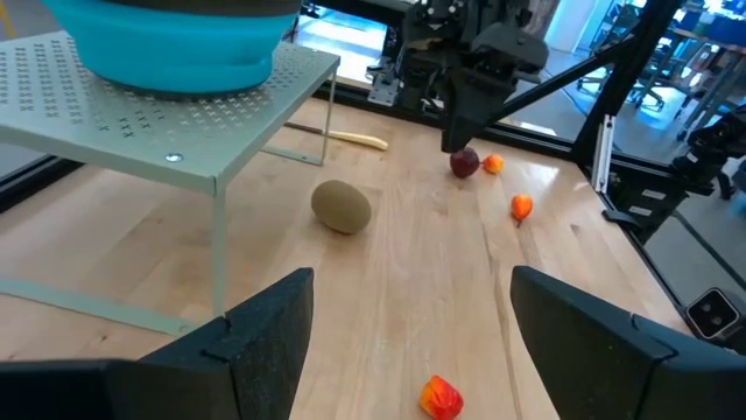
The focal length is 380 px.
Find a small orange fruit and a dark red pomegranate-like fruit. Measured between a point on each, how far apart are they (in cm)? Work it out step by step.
Small orange fruit: pixel (493, 163), depth: about 63.8 cm
Dark red pomegranate-like fruit: pixel (462, 165), depth: about 59.6 cm
Difference across the image: about 6.3 cm
Depth difference = 63.8 - 59.6 = 4.2 cm
Straight-line distance = sqrt(difference across the image^2 + depth difference^2) = sqrt(6.3^2 + 4.2^2) = 7.6 cm
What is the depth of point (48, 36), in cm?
32.0
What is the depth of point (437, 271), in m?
0.42
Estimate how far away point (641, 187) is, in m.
0.78
